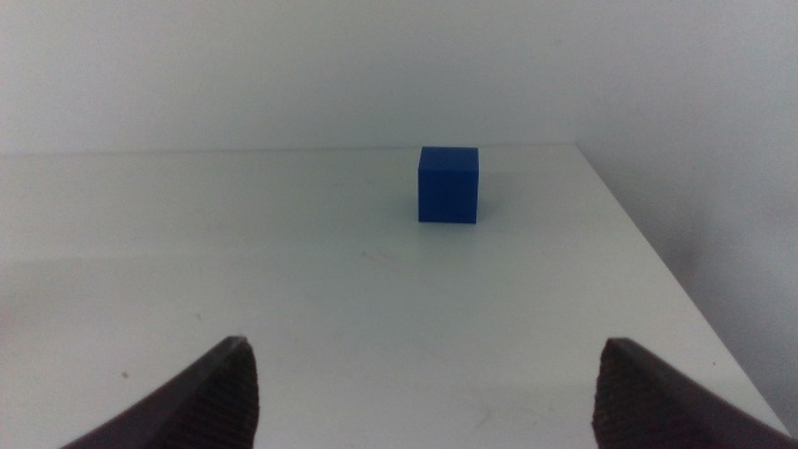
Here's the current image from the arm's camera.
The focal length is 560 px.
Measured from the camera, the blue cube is 46.9 centimeters away.
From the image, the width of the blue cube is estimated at 5.0 centimeters.
